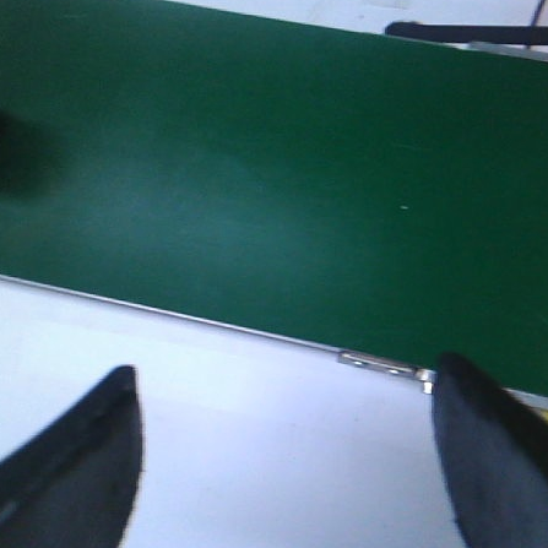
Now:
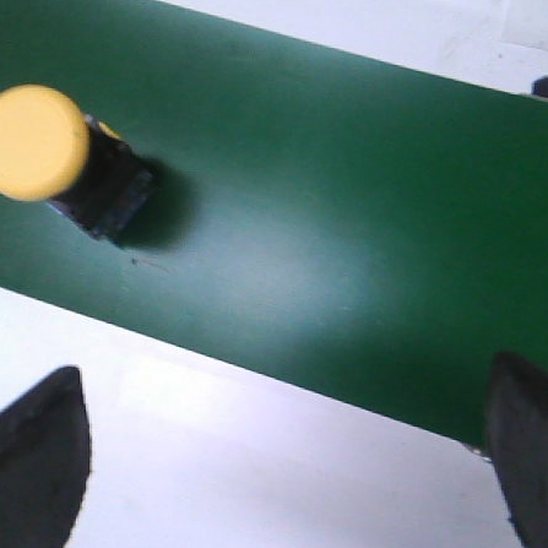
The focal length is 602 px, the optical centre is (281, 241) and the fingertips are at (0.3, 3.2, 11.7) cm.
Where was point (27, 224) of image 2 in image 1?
out of view
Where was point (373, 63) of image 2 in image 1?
[201, 10]
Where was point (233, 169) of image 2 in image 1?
[77, 116]
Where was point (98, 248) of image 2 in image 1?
out of view
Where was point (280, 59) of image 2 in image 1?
[111, 13]
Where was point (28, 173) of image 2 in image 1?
out of view
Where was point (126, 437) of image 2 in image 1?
[28, 398]
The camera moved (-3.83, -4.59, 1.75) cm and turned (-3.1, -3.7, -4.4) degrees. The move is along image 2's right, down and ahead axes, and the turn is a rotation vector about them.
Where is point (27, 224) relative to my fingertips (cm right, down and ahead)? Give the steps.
In image 1: out of view, so can't triangulate
Estimated depth ≈ 27.3 cm
Right of the camera = (x − centre x) × depth / focal length = (27 − 281) × 27.3 / 602 = -11.5 cm
Down from the camera = (y − centre y) × depth / focal length = (224 − 241) × 27.3 / 602 = -0.8 cm
Offset = (right, down, depth) − fingertips = (-11.5, -0.8, 27.3) − (0.3, 3.2, 11.7) = (-11.8, -4.0, 15.6) cm
If I closed now, would that point be between the fingertips? no
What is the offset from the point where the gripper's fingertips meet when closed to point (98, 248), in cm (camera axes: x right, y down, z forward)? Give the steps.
In image 1: out of view, so can't triangulate
Estimated depth ≈ 26.6 cm
Right of the camera = (x − centre x) × depth / focal length = (98 − 281) × 26.6 / 602 = -8.1 cm
Down from the camera = (y − centre y) × depth / focal length = (248 − 241) × 26.6 / 602 = 0.3 cm
Offset = (right, down, depth) − fingertips = (-8.1, 0.3, 26.6) − (0.3, 3.2, 11.7) = (-8.4, -2.9, 14.9) cm
If I closed now, would that point be between the fingertips? no
